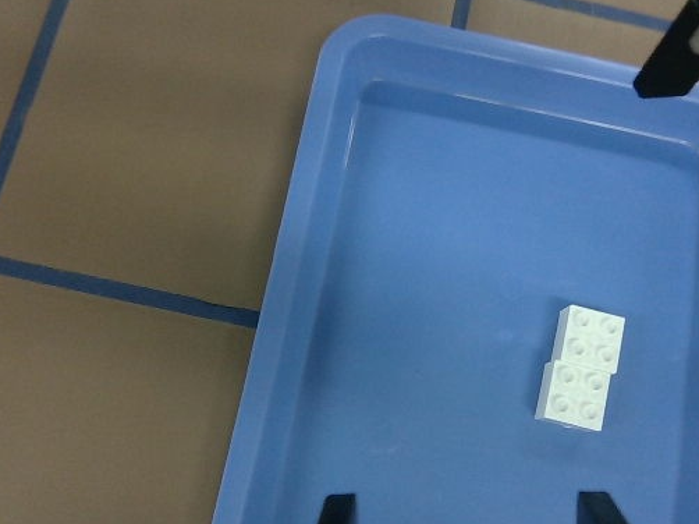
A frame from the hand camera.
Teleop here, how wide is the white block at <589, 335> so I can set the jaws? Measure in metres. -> 0.038 m
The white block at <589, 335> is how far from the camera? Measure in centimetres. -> 38.1 cm
